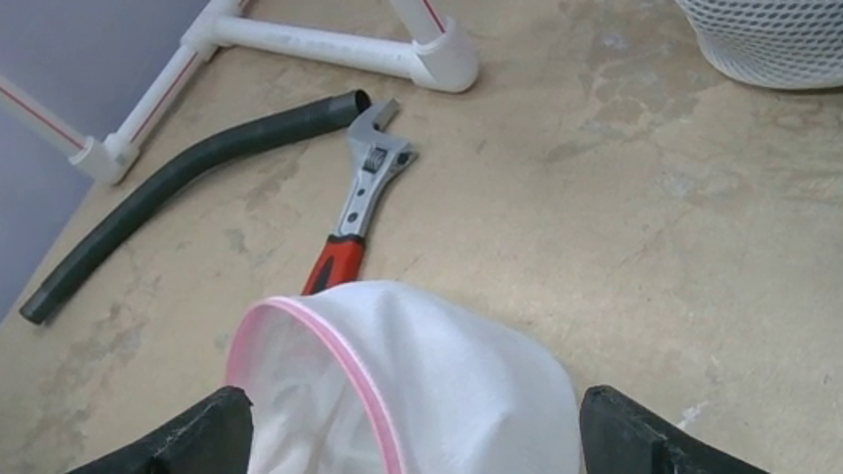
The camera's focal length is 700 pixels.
Should the robot shift its gripper right or left to close the space between the gripper and the metal wrench located at [382, 151]?
[A] left
[B] right
-> A
Should the gripper translate right or left in the image frame to increase separation from the red handle located at [350, 245]?
[A] left
[B] right
-> B
